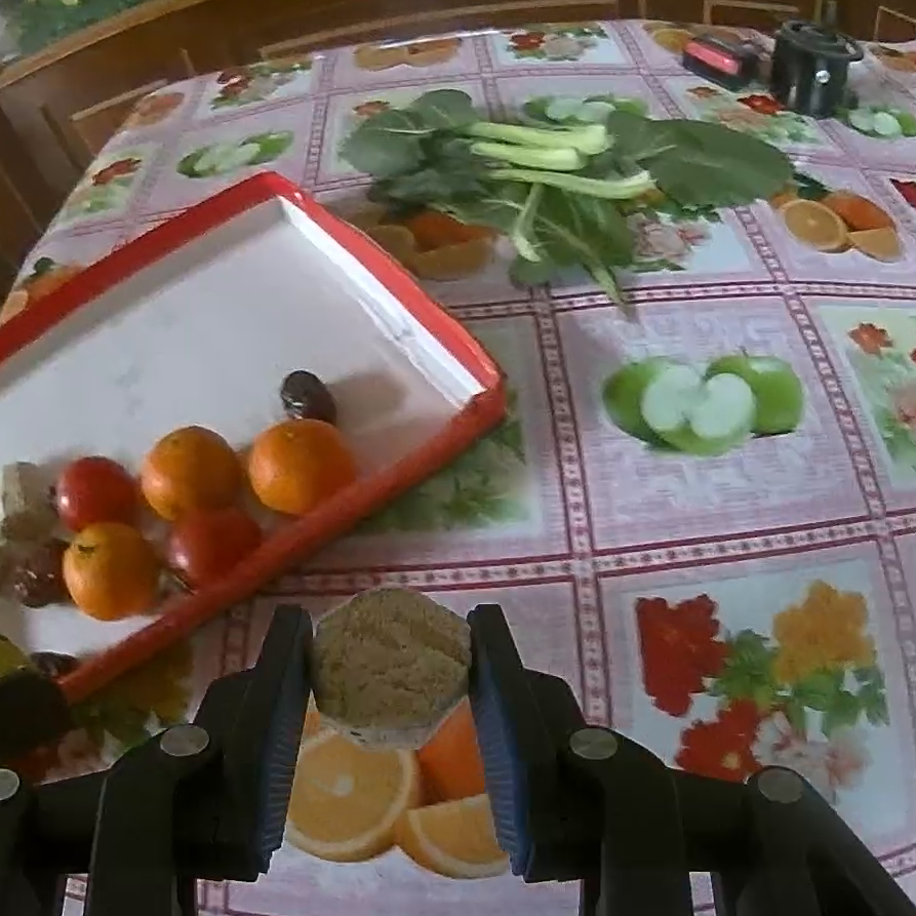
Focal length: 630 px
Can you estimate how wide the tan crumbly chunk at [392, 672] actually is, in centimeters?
2.7
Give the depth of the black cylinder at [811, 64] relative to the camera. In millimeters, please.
289
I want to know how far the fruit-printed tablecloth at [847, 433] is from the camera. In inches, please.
7.9
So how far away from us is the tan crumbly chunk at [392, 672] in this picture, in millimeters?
103
